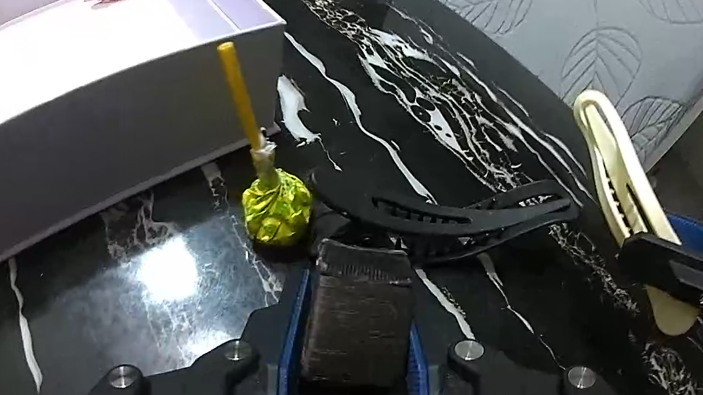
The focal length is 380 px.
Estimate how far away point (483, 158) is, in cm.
19.7
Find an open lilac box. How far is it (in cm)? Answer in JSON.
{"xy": [101, 130], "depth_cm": 10.8}
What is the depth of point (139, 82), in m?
0.107
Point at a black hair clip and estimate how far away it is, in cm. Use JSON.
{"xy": [443, 218], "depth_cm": 14.2}
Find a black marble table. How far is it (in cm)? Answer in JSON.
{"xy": [412, 81], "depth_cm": 22.7}
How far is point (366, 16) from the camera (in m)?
0.270
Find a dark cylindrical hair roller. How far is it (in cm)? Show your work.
Location: (357, 317)
Edge pixels: (309, 310), (410, 326)
Span in the image = √((410 − 309)² + (326 − 310)²) = 102 px
Physical span ≈ 2.5 cm
Distance from the camera = focal length × physical span / span in the image = 380 × 2.5 / 102 = 9.3 cm
